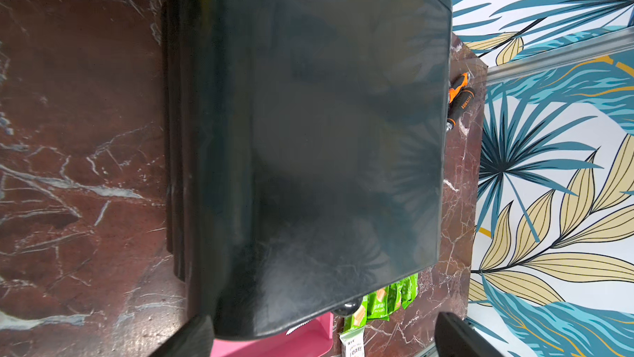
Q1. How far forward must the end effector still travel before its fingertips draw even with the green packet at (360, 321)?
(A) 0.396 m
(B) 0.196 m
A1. (B)

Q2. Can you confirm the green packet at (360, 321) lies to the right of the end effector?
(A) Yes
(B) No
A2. (A)

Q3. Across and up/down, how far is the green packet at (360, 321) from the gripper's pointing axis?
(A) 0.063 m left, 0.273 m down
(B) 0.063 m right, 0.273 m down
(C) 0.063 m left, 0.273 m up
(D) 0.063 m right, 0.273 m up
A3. (B)

